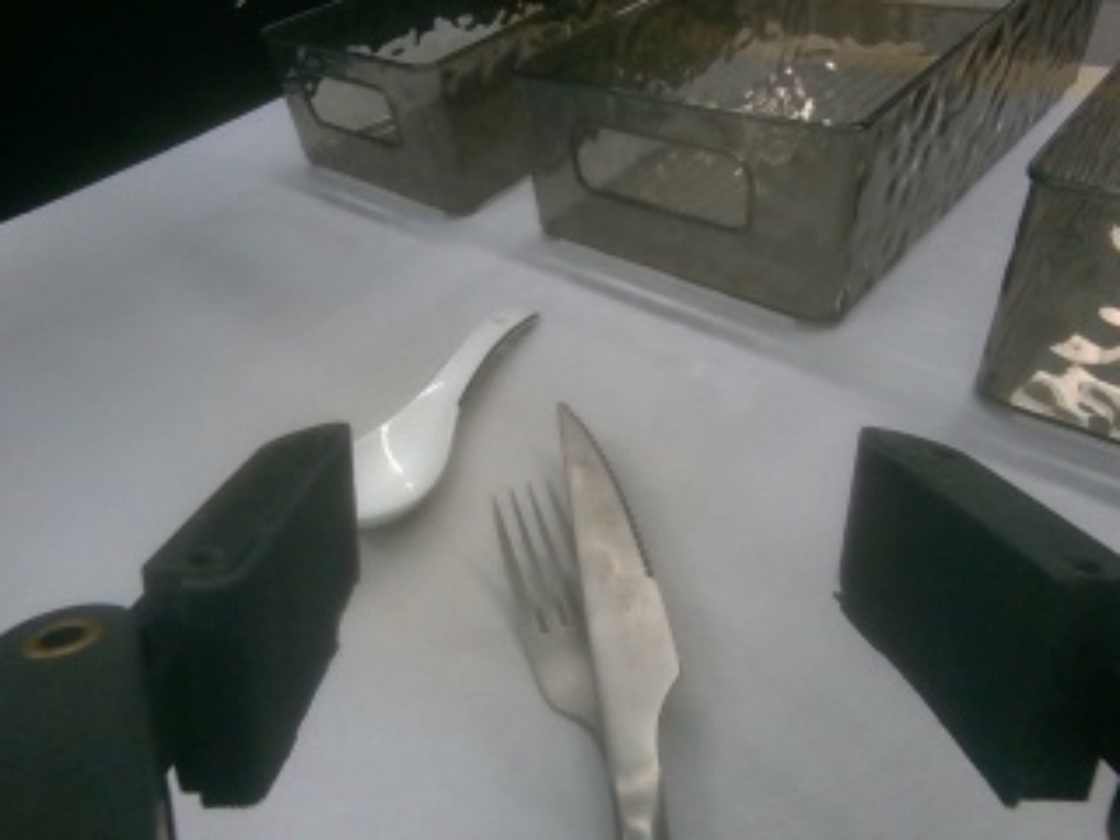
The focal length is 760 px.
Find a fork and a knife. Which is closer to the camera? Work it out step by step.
Fork: at (544, 589), depth ≈ 21.8 cm
Knife: at (638, 670), depth ≈ 17.8 cm
Depths: 17.8 < 21.8
Closer to the camera: knife
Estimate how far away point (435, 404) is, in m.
0.271
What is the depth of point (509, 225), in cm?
37.5
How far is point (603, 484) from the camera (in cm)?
22.0
